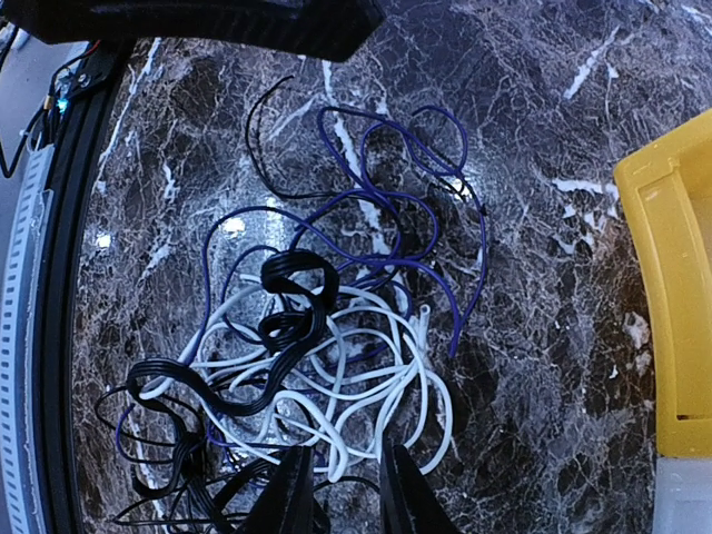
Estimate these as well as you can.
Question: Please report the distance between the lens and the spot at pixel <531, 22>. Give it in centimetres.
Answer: approximately 18.1cm

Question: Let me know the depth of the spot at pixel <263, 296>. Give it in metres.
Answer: approximately 0.183m

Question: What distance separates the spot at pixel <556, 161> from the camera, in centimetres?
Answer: approximately 16.1cm

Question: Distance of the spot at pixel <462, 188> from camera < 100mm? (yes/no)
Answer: no

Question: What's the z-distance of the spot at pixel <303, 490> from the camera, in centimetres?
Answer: approximately 7.8cm

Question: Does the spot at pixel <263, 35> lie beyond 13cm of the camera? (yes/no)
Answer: no

